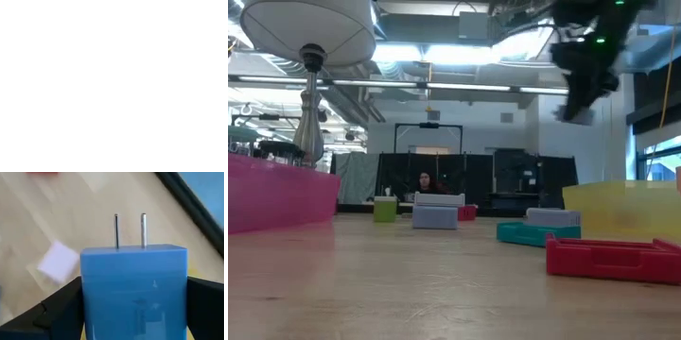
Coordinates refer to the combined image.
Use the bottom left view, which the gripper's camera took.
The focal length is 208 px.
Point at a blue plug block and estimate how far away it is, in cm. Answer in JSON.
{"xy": [134, 286], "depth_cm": 8.6}
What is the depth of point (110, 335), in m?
0.087
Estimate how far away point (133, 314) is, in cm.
8.7
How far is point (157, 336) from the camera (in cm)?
8.8
